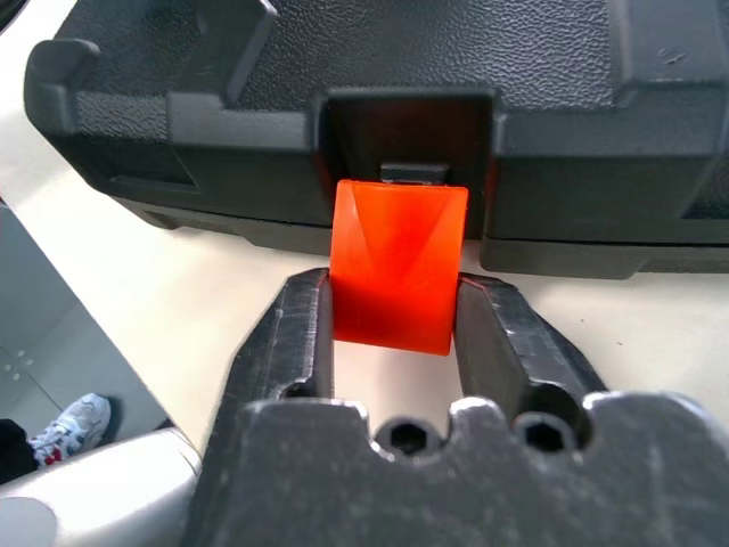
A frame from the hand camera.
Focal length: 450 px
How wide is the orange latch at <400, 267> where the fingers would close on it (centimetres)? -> It measures about 3.0 cm.
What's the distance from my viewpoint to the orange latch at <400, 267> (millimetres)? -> I'd say 102 mm.
